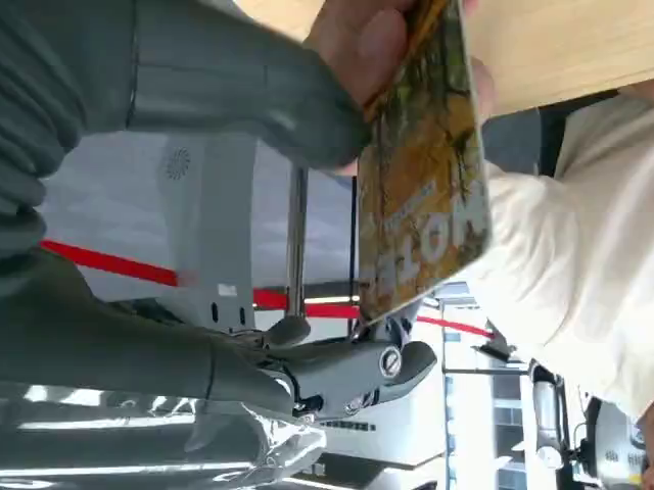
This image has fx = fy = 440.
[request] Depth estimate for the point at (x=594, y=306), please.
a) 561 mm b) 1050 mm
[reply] a
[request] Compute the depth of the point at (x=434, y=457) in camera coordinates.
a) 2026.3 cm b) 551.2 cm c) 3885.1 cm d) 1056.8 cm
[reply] b
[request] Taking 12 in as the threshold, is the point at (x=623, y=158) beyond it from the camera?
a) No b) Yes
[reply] b
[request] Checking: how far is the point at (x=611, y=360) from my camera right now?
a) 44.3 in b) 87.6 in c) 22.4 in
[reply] c
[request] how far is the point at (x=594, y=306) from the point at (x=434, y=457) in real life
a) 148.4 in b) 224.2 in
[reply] b
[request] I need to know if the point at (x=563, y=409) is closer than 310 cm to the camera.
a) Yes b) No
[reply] a
